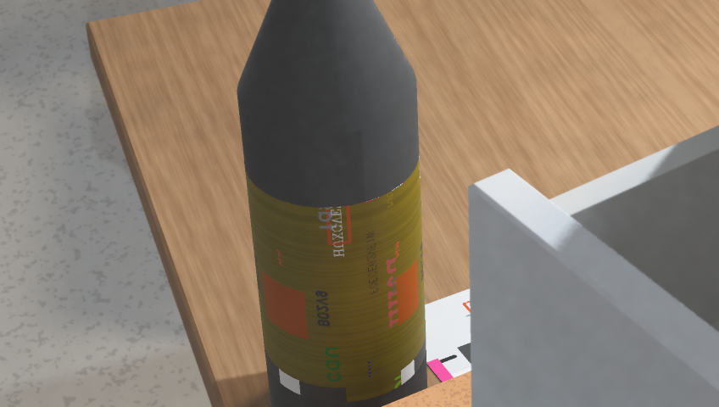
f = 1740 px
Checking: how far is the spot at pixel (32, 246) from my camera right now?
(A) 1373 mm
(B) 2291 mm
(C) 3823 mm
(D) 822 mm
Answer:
B
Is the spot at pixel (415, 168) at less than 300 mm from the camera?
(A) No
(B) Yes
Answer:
A
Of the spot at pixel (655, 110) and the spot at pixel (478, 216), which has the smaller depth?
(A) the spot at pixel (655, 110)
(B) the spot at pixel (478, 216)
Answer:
B
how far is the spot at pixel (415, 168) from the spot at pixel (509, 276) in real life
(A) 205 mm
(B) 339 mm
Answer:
B
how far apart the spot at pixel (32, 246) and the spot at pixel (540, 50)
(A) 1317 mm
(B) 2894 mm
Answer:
A
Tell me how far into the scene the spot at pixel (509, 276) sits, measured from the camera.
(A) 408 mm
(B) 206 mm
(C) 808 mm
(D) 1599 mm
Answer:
A
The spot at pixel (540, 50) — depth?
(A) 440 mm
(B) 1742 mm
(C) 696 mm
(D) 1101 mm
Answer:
D
